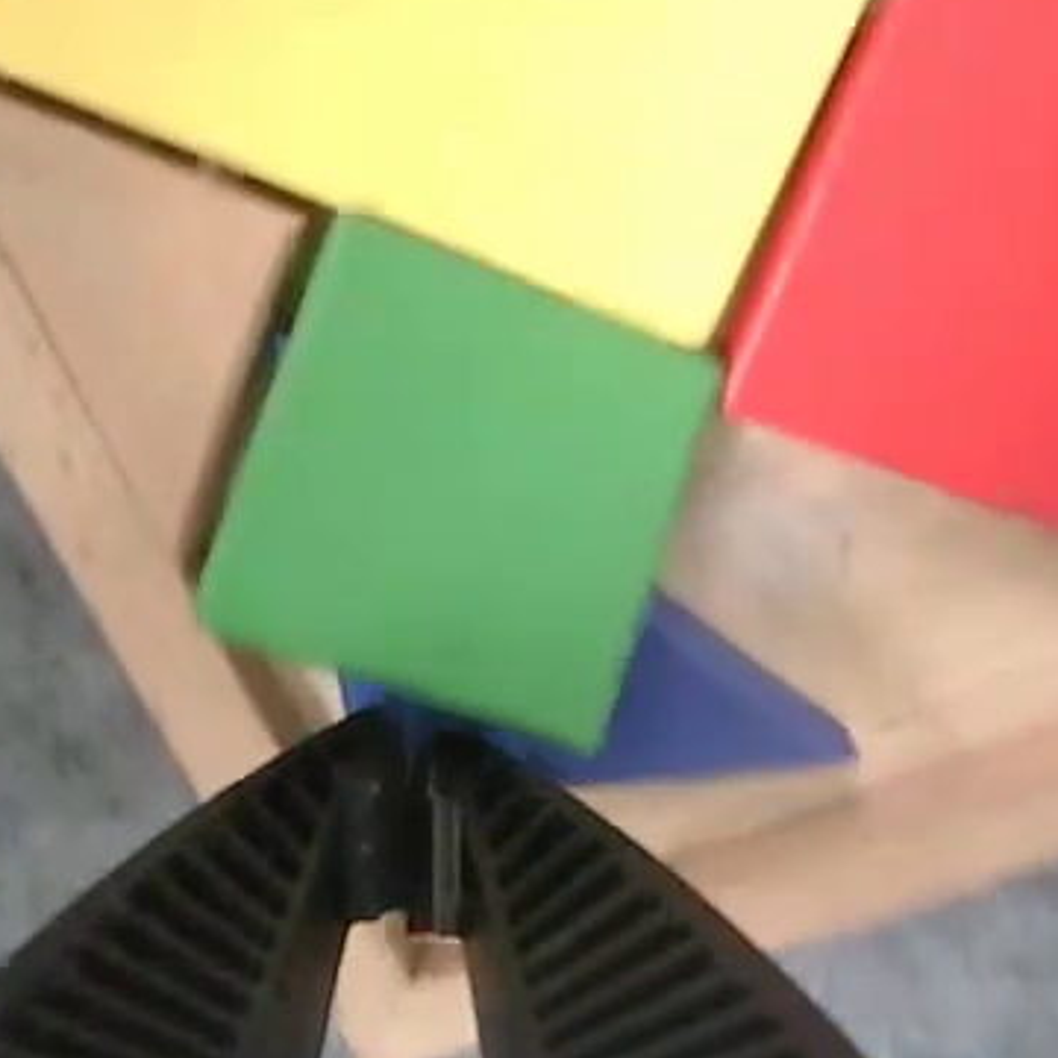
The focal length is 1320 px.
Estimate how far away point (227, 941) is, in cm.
9.4
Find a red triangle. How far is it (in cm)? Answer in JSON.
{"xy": [1038, 295], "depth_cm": 11.2}
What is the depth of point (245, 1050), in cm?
8.6
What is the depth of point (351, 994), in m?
0.140
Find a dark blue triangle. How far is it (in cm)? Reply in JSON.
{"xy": [703, 712], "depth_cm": 13.1}
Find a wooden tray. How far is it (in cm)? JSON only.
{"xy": [1050, 697], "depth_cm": 13.3}
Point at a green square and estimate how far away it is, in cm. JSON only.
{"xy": [451, 512], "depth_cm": 11.7}
